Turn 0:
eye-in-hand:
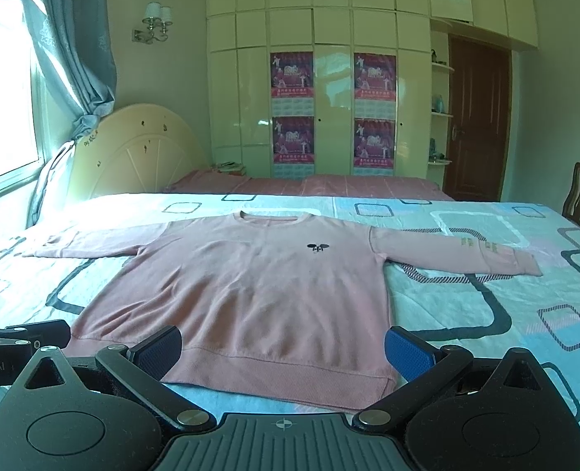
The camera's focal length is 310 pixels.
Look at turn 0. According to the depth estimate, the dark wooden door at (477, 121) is 2.85m from the camera.
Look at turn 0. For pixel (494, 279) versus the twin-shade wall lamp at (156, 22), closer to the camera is pixel (494, 279).
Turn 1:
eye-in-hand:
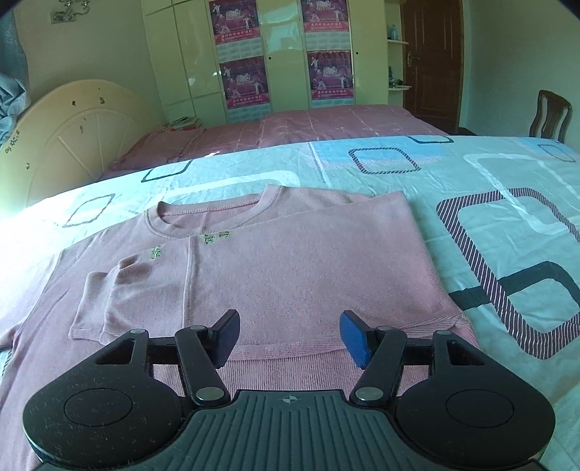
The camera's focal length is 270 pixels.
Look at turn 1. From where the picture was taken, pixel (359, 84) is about 2.05m away.
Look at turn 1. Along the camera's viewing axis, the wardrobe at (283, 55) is 1.84m out.
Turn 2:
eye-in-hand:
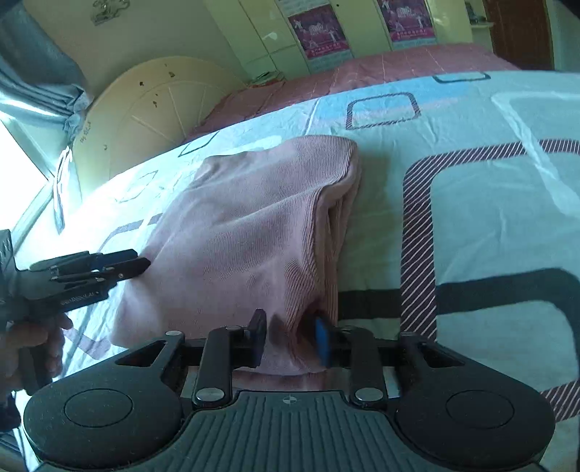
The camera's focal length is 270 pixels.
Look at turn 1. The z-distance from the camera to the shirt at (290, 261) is 0.26m.
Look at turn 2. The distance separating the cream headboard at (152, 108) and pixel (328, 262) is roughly 1.67m.
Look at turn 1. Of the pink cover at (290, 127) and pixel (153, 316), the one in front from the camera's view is pixel (153, 316).
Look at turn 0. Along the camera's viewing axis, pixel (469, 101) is 2.77m out.
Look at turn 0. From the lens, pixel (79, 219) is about 0.80m away.
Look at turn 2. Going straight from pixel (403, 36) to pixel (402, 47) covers 0.11m.
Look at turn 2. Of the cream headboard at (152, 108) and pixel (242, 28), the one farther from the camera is pixel (242, 28).
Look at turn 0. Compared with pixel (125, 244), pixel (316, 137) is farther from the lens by 2.09m.
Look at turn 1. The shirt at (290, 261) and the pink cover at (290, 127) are 1.29m apart.
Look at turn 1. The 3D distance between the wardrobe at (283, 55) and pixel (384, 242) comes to 2.28m.
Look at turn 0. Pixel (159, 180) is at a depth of 1.89m.
